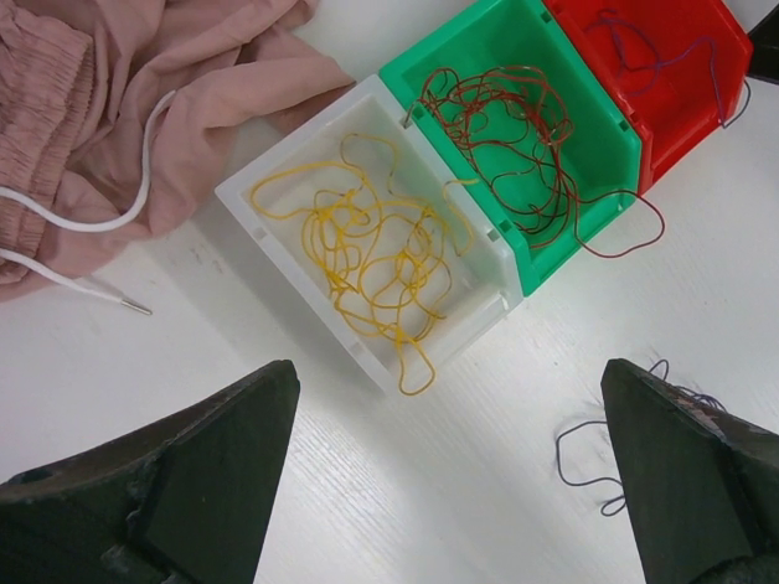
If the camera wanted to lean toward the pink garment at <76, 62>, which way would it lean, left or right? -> left
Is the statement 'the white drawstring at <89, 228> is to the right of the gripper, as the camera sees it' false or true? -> false
